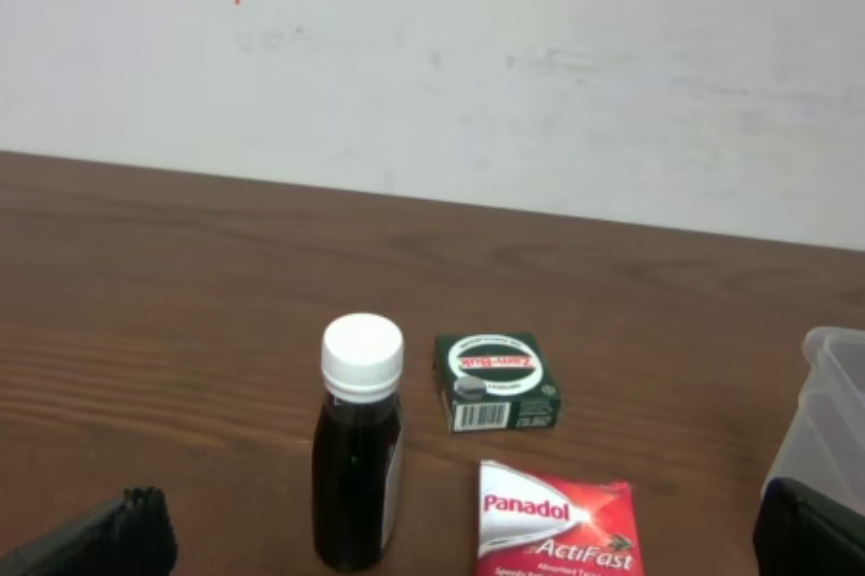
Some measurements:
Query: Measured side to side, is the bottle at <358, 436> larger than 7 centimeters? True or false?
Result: False.
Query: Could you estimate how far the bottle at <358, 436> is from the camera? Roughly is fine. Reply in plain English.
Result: The z-distance from the camera to the bottle at <358, 436> is 23 centimeters.
